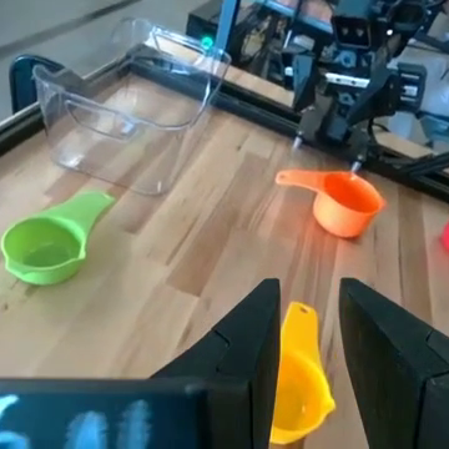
Pulled directly away from the camera, would the yellow plastic measuring cup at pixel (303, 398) lead the way ahead of the handle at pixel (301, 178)?

no

If the hand sits mid-frame, which side of it, right or left, has more room to spare because of the yellow plastic measuring cup?

left

Once the picture is rotated 180 degrees, which would have the smaller top-origin y pixel value, the yellow plastic measuring cup or the handle?

the yellow plastic measuring cup

If the gripper traveled in a straight line from the camera to each object, which trip would be longer, the yellow plastic measuring cup or the handle?

the handle

Of the two sideways gaps around the handle, is the gap to the left border the larger one?

yes

Suppose you tipped the photo onto its side so its top edge faced right. Which of the handle or the yellow plastic measuring cup would sit nearer the right edge?

the handle

